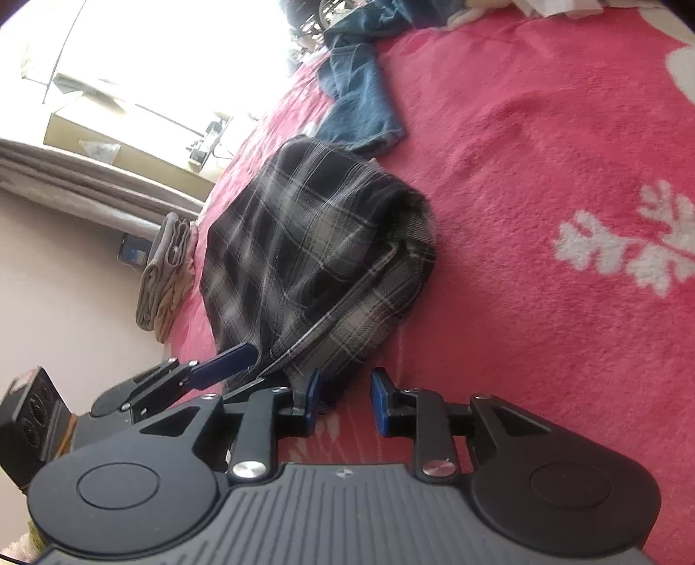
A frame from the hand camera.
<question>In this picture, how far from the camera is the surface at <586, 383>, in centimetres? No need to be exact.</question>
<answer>Looks like 10 centimetres.</answer>
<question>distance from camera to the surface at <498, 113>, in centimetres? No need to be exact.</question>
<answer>Roughly 17 centimetres from the viewpoint.</answer>
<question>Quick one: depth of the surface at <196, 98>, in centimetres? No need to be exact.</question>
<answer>Depth: 210 centimetres.</answer>
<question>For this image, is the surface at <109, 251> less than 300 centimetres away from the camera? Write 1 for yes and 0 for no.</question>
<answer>1</answer>
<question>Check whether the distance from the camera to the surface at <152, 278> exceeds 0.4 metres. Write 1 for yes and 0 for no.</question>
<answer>1</answer>
